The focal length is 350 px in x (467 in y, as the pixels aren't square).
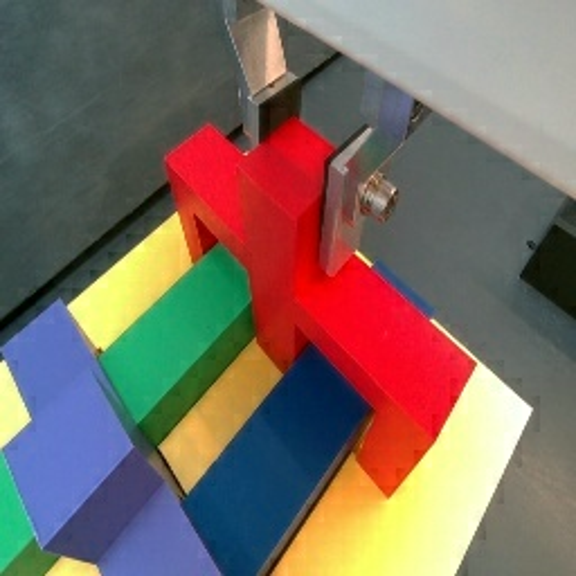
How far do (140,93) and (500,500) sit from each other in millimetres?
365

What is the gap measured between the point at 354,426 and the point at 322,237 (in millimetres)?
66

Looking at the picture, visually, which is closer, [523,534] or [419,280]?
[523,534]

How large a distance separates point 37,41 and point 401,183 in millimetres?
324

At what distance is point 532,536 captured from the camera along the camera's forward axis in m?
0.206

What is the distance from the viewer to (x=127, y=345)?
0.582 feet

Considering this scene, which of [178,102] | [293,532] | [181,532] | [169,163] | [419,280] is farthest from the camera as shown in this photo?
[178,102]

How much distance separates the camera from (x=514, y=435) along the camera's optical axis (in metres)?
0.178

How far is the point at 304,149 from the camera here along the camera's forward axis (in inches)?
5.40

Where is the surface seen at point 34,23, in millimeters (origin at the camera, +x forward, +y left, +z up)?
(276, 195, 158)

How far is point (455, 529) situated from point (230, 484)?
10.5cm

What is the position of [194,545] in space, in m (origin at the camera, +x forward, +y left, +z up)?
(0.125, 0.031, -0.069)

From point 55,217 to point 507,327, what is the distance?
36.8 centimetres

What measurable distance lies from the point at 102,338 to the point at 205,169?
10.1cm

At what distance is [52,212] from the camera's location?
290 mm

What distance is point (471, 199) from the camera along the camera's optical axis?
0.326 meters

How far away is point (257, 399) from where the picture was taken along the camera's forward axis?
19.2cm

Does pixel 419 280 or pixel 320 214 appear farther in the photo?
pixel 419 280

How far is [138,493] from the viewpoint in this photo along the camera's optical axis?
0.124 m

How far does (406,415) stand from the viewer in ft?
0.418

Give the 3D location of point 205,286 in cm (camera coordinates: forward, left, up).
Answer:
(19.2, 4.1, 0.1)

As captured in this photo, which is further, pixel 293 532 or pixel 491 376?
pixel 491 376

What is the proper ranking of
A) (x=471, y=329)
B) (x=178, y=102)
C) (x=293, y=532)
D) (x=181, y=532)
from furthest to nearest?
(x=178, y=102), (x=471, y=329), (x=293, y=532), (x=181, y=532)
